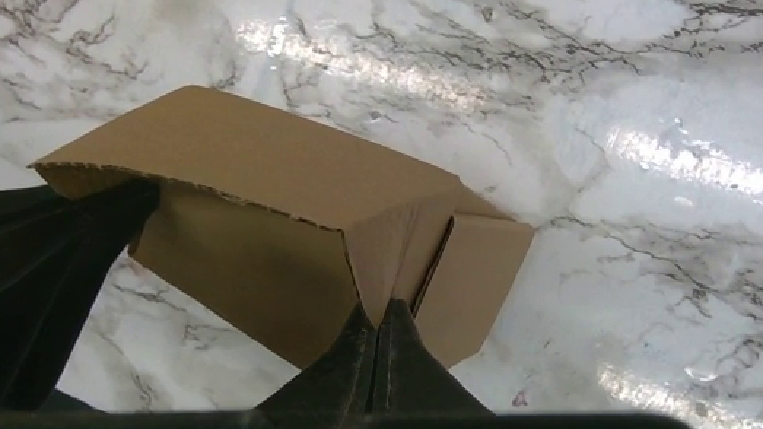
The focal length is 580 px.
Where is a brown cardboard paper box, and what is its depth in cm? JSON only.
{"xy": [283, 187], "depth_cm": 13.5}
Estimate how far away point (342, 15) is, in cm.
27.9
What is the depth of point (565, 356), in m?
0.272
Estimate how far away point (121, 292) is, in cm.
32.3
